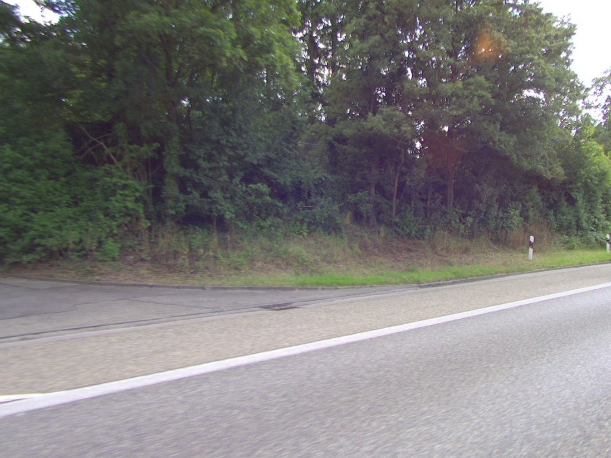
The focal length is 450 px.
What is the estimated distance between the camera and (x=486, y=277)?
13366mm

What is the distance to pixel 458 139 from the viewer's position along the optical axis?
17805mm

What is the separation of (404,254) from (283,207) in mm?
4410

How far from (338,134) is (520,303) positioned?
942cm

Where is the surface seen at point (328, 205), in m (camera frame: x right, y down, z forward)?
(0.81, -0.80, 15.65)

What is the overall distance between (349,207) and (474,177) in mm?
6119

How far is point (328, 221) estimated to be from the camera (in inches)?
618

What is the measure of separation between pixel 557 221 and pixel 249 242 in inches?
749

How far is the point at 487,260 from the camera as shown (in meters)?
16.3

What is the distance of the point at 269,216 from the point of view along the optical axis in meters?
13.8

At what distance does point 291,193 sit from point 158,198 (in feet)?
14.8

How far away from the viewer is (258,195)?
12.9m

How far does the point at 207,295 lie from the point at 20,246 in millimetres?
4021

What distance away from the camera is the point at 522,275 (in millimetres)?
14211

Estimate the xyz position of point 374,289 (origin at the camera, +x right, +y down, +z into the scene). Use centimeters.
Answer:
(165, 140, 1061)

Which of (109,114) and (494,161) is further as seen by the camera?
(494,161)

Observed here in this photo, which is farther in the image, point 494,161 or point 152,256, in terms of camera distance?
point 494,161

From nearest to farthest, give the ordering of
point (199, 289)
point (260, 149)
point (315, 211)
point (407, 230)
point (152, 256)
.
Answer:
point (199, 289), point (152, 256), point (260, 149), point (315, 211), point (407, 230)

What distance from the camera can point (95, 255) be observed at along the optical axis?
10.2m

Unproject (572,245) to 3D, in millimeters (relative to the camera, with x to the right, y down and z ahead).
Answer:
(14750, 890, 24012)

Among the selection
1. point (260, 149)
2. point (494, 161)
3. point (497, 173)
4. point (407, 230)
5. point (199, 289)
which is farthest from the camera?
point (497, 173)

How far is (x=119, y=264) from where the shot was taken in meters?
10.4
